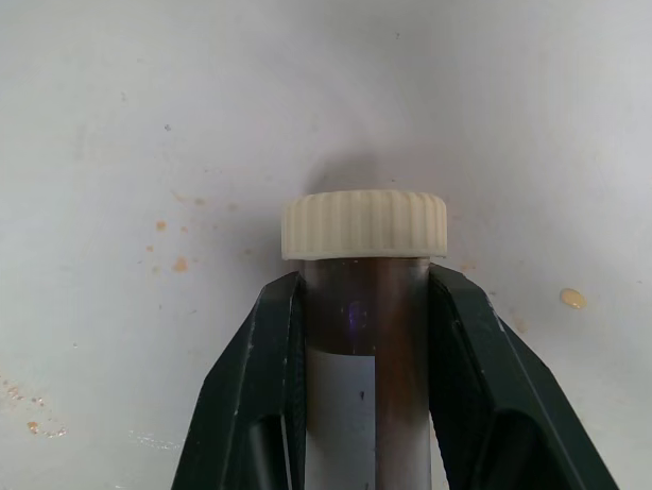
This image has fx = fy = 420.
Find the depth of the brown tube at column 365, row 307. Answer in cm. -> Maybe 7.8 centimeters.
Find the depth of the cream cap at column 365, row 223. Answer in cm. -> Maybe 7.8 centimeters.
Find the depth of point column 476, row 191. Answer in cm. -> Maybe 10.9 centimeters.
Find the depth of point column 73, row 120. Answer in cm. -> Maybe 10.1 centimeters.
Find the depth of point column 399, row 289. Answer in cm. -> Maybe 8.0 centimeters.
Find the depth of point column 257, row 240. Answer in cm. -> Maybe 10.3 centimeters.
